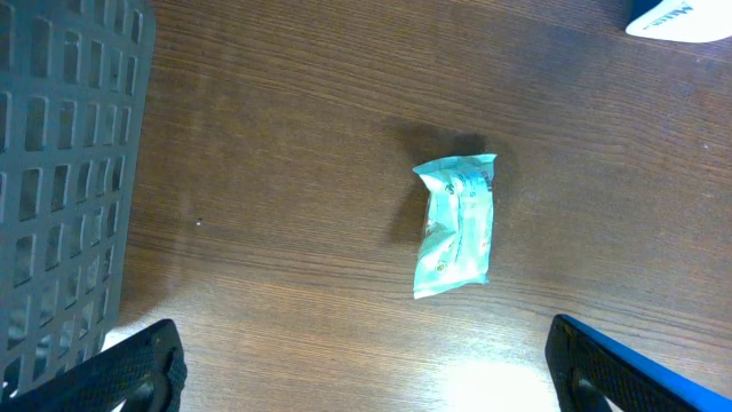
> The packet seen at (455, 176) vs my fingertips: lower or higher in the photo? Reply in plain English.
In the photo, the packet seen at (455, 176) appears higher than the fingertips.
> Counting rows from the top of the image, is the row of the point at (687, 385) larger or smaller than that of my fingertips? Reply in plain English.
The row number is larger for the point at (687, 385).
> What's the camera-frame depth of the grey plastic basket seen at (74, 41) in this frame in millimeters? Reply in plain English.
The distance between the lens and the grey plastic basket is 211 mm.
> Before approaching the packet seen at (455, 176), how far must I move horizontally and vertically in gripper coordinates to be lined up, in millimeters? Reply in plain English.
To line the gripper up with the packet seen at (455, 176) in its own frame, it should move 71 mm to the right and 37 mm down.
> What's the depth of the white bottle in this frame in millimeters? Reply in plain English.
The distance between the lens and the white bottle is 294 mm.
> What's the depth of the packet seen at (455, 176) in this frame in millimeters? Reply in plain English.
The distance between the lens and the packet is 297 mm.
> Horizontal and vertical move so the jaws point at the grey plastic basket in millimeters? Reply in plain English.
The in-plane displacement between the gripper axis and the grey plastic basket amounts to 168 mm to the left and 64 mm up.
